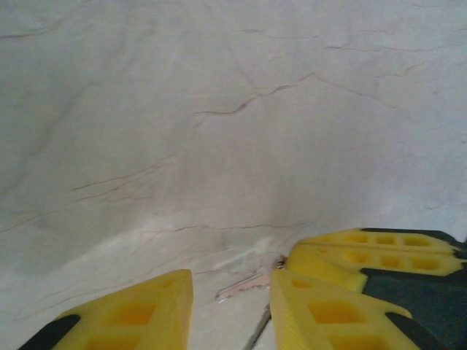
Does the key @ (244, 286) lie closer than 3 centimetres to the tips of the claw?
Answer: No
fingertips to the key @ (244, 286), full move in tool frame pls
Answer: Right by 0.8 centimetres, down by 5.1 centimetres, forward by 4.6 centimetres
